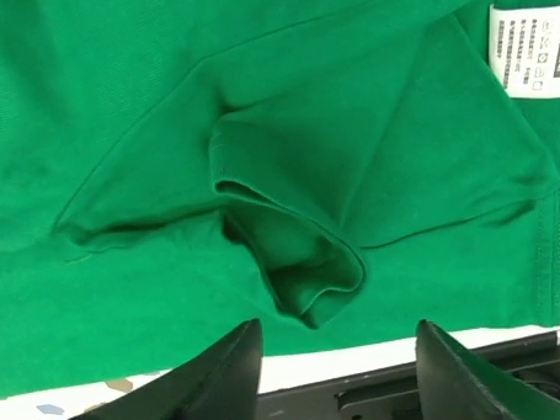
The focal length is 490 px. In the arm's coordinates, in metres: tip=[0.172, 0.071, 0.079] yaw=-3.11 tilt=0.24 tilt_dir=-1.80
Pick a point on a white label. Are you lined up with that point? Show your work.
White label: pixel (533, 49)
Where the gripper would land: (329, 227)
Offset right in the picture ≈ 0.074 m
Offset up in the picture ≈ 0.065 m
Picture right, in the arm's axes = (cos(yaw), sin(yaw)) = (cos(-3.11), sin(-3.11)) = (-1.000, -0.032)
Picture up, in the arm's axes = (-sin(yaw), cos(yaw)) = (0.032, -1.000)
Move = offset right * picture right + offset up * picture up = 0.074 * (-1.000, -0.032) + 0.065 * (0.032, -1.000) = (-0.072, -0.067) m
Target = tip + move = (0.172, 0.071) + (-0.072, -0.067) = (0.100, 0.004) m
Length of the move = sqrt((-0.072)^2 + (-0.067)^2) = 0.098 m
Lined up (within 0.02 m)? 0.098 >= 0.02, so no
